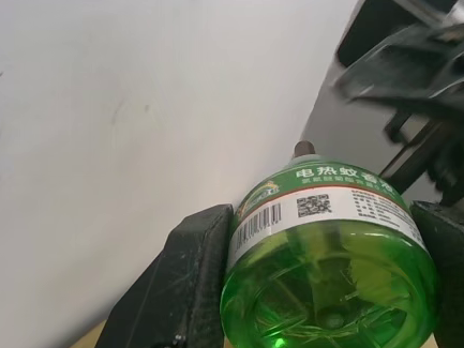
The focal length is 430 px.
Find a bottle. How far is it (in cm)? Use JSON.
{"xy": [331, 278], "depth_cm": 7.6}
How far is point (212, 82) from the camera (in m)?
0.35
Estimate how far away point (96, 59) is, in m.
0.22
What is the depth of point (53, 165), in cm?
22.9
